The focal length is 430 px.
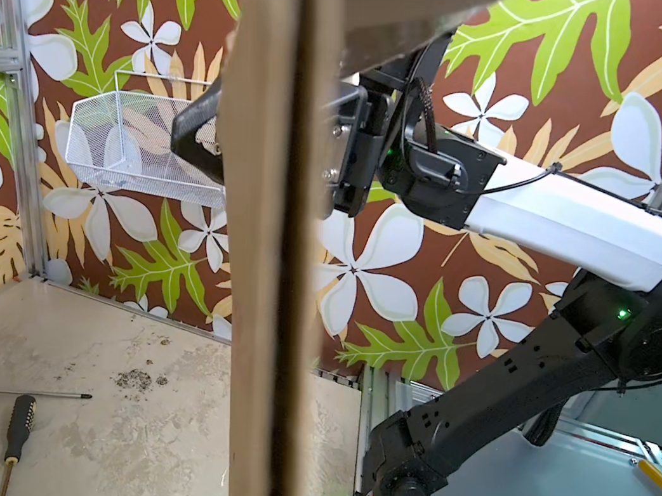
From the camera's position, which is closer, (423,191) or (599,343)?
(423,191)

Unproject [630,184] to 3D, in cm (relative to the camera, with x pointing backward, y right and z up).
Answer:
(-66.6, 39.4, 7.4)

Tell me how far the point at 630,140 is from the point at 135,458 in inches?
30.07

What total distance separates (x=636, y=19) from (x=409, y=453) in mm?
548

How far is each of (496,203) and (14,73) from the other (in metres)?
0.80

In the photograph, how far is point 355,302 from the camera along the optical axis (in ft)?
2.58

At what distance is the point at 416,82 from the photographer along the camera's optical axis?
1.036ft

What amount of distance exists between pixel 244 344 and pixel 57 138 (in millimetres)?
889

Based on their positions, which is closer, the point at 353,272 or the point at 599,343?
the point at 599,343

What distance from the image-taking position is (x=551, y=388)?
1.460ft

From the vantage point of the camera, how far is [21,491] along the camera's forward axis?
43.2 centimetres

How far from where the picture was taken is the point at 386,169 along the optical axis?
0.33m

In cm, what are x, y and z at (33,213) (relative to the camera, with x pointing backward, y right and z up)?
(-80.4, -61.6, 6.9)

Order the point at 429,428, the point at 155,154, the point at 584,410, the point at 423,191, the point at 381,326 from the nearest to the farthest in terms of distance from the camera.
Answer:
the point at 423,191
the point at 429,428
the point at 155,154
the point at 381,326
the point at 584,410

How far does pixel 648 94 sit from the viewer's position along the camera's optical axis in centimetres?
62.7

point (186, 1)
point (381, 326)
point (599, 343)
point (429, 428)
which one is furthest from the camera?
point (381, 326)

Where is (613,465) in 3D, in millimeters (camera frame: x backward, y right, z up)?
(-791, 473, -353)

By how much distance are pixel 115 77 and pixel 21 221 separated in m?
0.36

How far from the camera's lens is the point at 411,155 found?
325mm

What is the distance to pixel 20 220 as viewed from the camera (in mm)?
794

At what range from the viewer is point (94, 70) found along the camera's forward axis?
0.70 m

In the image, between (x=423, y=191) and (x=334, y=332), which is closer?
(x=423, y=191)

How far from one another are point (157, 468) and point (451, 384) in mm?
546
